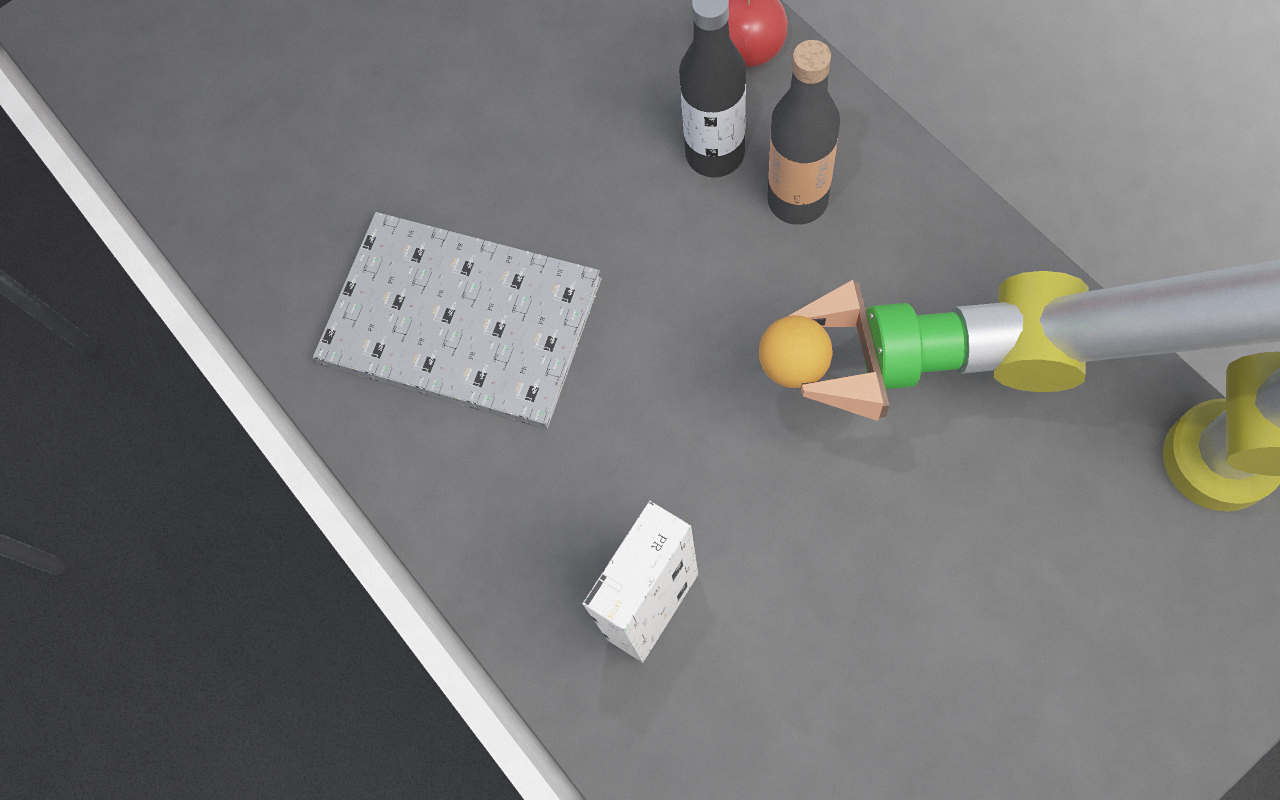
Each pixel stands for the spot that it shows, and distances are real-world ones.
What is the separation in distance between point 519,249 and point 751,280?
0.745 ft

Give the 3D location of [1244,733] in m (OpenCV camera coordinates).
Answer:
(0.497, 0.274, 0.979)

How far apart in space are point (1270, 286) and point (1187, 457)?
275 millimetres

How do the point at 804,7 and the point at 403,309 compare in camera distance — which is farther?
the point at 804,7

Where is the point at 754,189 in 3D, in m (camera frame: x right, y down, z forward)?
(0.114, -0.209, 1.182)

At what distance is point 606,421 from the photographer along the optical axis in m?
1.112

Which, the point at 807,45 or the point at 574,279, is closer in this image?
the point at 807,45

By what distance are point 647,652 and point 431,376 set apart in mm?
328

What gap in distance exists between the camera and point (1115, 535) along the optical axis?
3.414 ft

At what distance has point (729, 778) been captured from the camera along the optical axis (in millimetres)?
997

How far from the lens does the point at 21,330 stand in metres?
2.069

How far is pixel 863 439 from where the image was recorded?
108.7 centimetres

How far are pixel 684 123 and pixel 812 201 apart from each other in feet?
0.467

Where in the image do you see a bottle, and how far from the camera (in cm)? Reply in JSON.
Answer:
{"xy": [803, 139], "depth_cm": 102.7}

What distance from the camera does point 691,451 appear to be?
1.096 meters

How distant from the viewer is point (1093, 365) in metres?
1.094

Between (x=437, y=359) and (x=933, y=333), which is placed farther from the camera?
(x=437, y=359)

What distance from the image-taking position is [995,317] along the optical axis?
0.964 m
